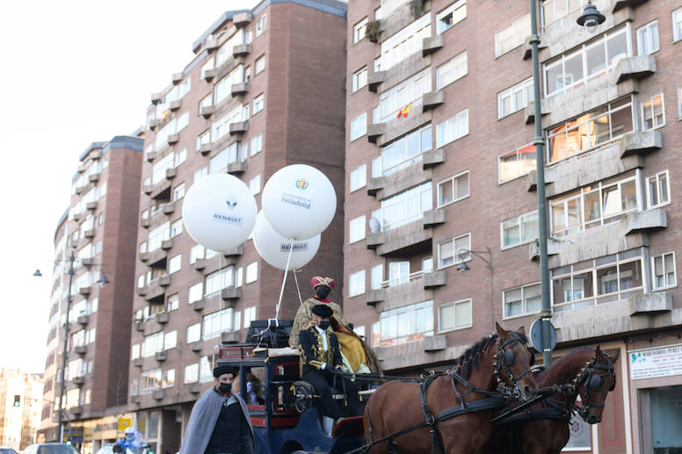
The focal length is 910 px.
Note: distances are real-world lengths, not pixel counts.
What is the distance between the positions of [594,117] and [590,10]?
558 inches

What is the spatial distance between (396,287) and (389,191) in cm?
528

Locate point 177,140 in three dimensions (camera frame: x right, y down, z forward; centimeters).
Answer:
(-1309, -692, 7527)

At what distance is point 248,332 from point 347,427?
2.74 metres

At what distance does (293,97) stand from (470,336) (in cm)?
2570

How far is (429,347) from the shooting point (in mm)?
41698

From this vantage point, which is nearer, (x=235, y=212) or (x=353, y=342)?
(x=353, y=342)

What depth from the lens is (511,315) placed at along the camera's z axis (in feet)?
123

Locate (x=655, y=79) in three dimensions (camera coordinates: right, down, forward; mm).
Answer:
(11457, -5406, 32421)

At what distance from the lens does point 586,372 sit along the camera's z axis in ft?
32.7

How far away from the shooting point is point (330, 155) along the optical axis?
61019 mm

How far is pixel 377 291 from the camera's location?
4757cm

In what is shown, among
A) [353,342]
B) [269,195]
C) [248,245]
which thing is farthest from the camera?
[248,245]

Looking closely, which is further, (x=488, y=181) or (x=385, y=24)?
(x=385, y=24)

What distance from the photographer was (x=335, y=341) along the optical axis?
12239 millimetres

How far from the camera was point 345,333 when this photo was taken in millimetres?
12876

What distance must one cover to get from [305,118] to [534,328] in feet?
144

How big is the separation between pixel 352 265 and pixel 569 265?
1814 cm

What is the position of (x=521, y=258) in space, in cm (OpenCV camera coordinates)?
(746, 131, 3717)

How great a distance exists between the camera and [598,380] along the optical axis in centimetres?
988

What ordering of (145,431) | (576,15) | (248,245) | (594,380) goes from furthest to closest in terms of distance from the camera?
(145,431), (248,245), (576,15), (594,380)

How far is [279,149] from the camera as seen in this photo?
58743 millimetres

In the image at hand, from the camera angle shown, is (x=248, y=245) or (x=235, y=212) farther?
(x=248, y=245)
